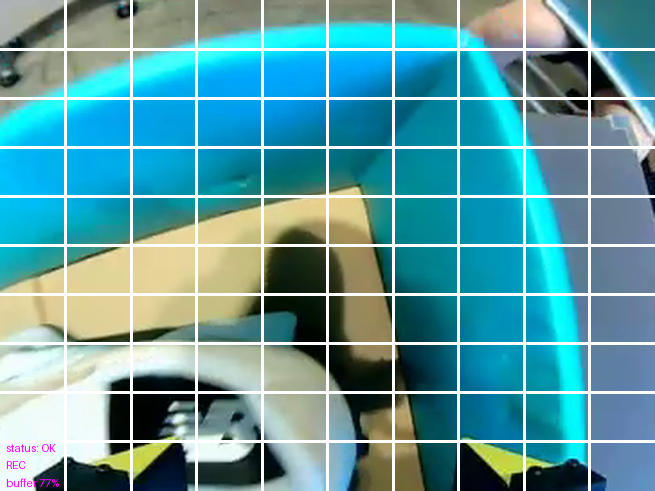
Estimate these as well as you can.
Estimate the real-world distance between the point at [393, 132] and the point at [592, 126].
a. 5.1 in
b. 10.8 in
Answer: b. 10.8 in
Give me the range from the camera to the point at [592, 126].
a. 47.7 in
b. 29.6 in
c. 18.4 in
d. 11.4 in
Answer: d. 11.4 in
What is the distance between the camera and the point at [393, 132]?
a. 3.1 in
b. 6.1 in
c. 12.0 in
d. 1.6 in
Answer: b. 6.1 in
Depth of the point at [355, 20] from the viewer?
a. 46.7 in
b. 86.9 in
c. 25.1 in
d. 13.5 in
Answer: a. 46.7 in
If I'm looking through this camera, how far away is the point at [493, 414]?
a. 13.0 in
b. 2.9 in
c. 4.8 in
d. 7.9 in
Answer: c. 4.8 in
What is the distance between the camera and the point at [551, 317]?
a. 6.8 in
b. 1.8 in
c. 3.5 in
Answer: c. 3.5 in
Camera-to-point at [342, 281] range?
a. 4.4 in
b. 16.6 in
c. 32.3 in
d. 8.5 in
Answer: d. 8.5 in
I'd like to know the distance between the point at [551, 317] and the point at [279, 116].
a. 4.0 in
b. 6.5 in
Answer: a. 4.0 in
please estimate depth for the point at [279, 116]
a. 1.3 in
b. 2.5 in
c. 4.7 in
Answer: c. 4.7 in
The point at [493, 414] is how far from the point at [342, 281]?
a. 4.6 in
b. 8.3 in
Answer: a. 4.6 in
